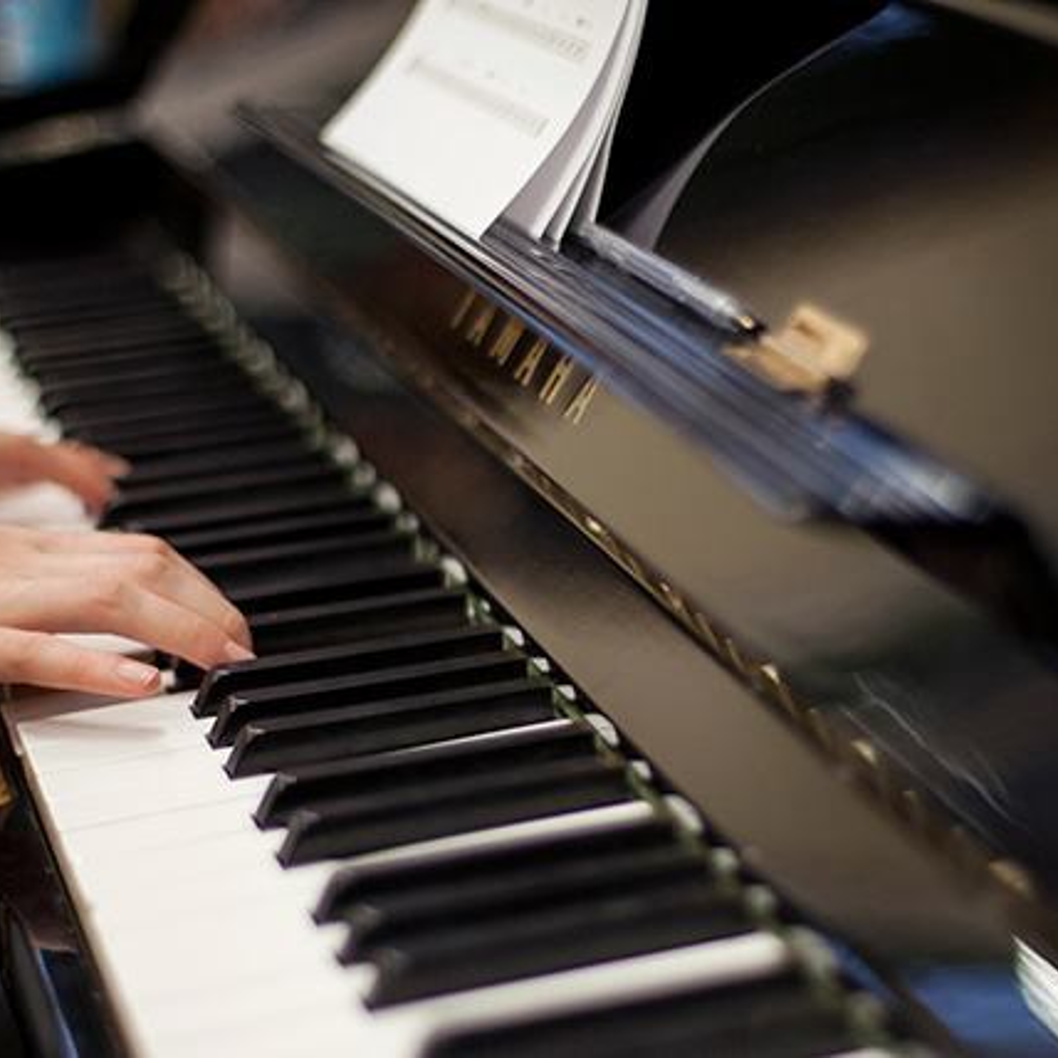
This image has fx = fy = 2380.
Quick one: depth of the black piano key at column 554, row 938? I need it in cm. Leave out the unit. 54
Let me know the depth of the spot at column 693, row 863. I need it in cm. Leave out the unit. 57
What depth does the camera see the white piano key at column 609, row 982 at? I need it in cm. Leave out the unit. 53
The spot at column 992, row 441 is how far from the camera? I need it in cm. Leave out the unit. 56
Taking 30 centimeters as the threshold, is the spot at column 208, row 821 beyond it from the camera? Yes
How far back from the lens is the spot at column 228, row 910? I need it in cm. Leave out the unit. 57
